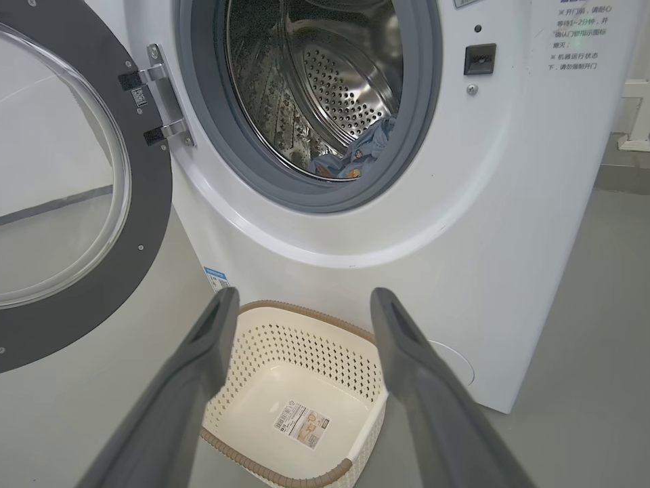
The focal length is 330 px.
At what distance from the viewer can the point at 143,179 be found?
1.445 ft

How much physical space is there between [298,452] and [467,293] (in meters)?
0.321

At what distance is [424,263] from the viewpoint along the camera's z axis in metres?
0.380

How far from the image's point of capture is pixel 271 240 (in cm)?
51.4

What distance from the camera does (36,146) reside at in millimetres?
344

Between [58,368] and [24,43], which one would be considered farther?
[58,368]

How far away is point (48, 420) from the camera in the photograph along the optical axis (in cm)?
53.7

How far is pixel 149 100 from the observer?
420 mm

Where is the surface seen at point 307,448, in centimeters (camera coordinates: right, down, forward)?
(-2.6, 29.0, 46.9)

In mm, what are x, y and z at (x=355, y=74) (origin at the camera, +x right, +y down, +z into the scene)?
(58, -328, 640)

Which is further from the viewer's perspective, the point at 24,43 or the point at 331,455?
the point at 331,455

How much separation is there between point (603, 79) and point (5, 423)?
943 mm

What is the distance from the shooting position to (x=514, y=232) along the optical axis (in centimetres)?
30.9

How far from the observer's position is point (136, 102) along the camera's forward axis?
0.409 m

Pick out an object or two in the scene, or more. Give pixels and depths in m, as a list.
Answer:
- clothes (359, 153): 0.524 m

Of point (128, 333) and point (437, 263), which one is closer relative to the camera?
point (437, 263)

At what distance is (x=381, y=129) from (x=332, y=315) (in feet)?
0.954

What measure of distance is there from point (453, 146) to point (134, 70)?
397 millimetres
